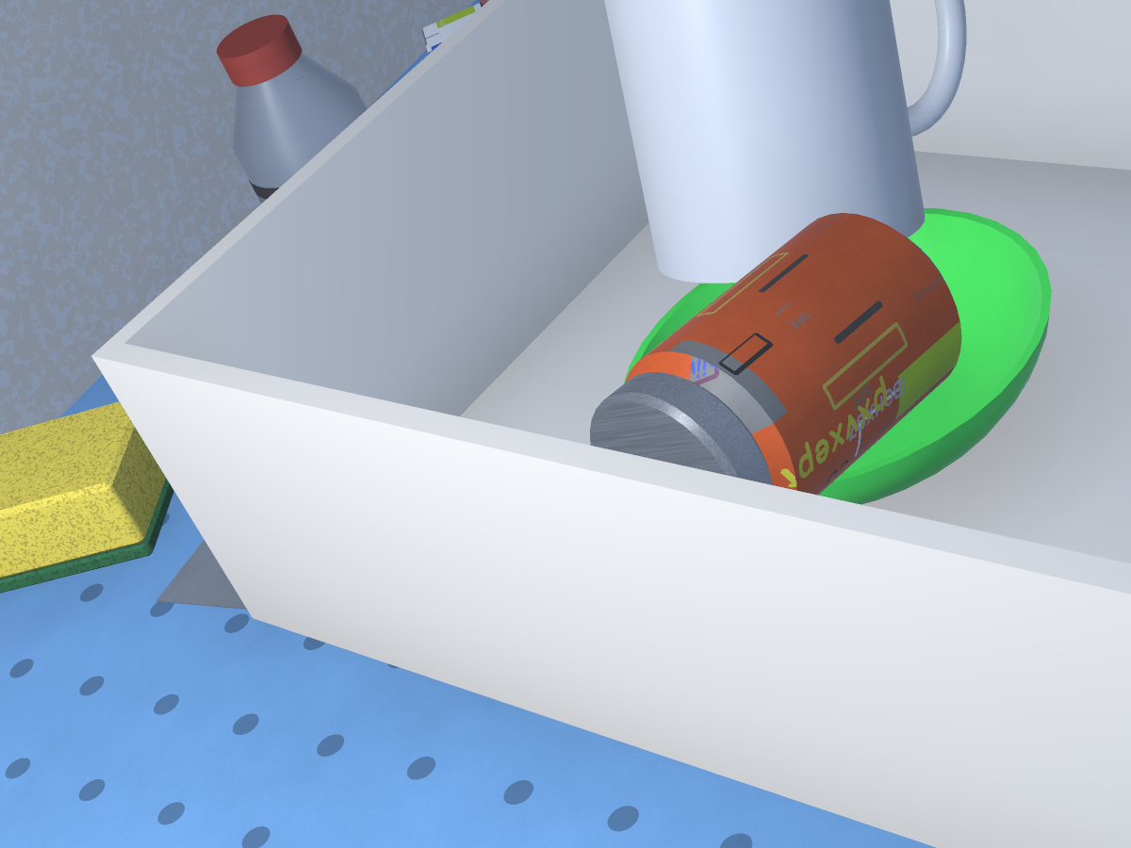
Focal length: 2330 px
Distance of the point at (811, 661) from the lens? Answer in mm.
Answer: Looks like 599 mm.
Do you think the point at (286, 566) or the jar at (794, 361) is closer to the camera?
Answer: The jar at (794, 361) is nearer the lens.
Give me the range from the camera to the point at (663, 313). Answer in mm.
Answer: The depth is 873 mm.
